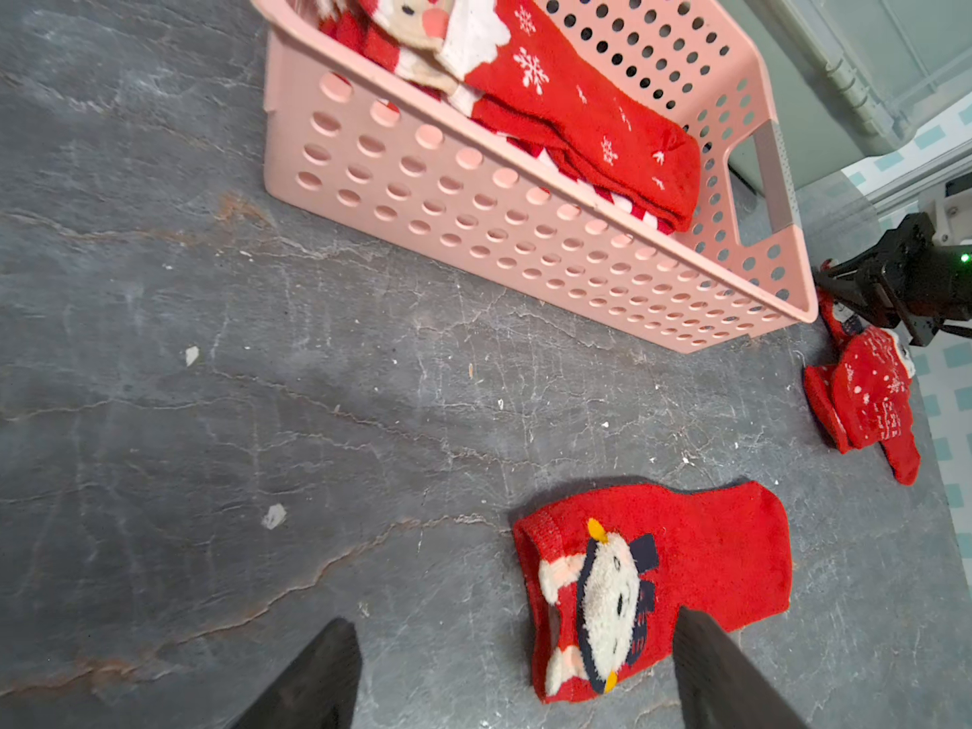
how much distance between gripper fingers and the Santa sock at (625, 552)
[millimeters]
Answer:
~137 mm
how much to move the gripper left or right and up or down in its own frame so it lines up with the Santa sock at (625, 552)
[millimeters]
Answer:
right: 54 mm, down: 76 mm
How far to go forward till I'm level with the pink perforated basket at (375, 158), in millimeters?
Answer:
~113 mm
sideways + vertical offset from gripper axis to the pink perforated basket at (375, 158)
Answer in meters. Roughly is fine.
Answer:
left: 0.05 m, up: 0.08 m
